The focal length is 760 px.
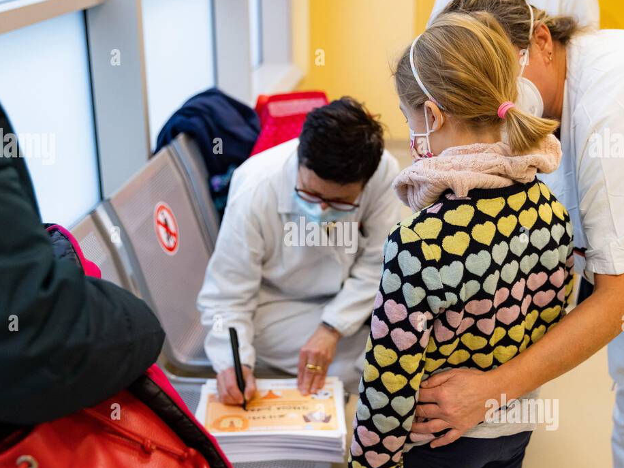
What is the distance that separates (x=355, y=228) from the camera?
2.29m

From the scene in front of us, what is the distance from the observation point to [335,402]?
1952 mm

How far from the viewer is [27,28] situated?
7.60ft

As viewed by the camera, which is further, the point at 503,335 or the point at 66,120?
the point at 66,120

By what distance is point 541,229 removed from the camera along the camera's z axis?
125cm

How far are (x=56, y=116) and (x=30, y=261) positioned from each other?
182 centimetres

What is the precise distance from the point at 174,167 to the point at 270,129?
59cm

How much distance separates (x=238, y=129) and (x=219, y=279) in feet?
3.37

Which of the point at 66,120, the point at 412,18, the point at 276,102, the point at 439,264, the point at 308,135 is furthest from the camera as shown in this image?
the point at 412,18

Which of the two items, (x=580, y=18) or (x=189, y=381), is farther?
(x=580, y=18)

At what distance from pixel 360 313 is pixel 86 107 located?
1.29m

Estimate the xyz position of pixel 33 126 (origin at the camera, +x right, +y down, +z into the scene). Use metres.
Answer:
(-0.86, -0.33, 2.37)

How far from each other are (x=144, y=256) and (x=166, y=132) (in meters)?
0.77

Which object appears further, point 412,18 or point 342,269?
point 412,18

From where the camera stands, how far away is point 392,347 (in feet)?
4.02

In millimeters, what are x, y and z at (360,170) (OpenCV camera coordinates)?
(128, -168, 2035)

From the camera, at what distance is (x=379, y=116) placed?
7.61 feet

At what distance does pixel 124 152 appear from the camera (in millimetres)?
2819

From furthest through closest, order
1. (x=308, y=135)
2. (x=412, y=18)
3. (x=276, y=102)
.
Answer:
(x=412, y=18)
(x=276, y=102)
(x=308, y=135)

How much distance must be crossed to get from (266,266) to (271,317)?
0.53 ft

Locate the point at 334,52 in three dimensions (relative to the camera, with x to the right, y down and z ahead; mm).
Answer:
(188, -1489, 6304)

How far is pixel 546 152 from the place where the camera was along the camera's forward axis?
1258 millimetres

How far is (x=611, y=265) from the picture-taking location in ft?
4.33
